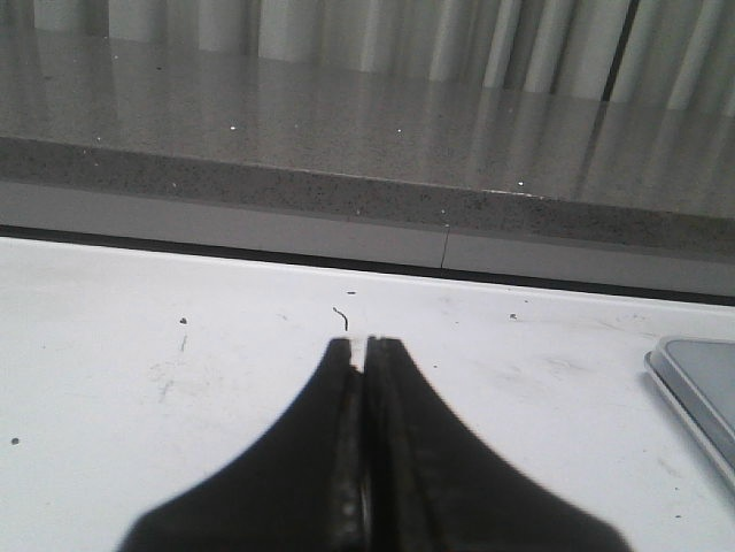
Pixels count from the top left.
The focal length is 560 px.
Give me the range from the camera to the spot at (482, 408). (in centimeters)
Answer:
39.1 cm
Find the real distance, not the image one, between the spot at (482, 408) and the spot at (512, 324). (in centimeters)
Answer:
12.3 cm
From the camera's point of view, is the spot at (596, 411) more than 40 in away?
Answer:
no
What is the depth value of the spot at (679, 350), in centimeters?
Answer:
41.7 cm
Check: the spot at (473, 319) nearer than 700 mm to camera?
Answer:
yes
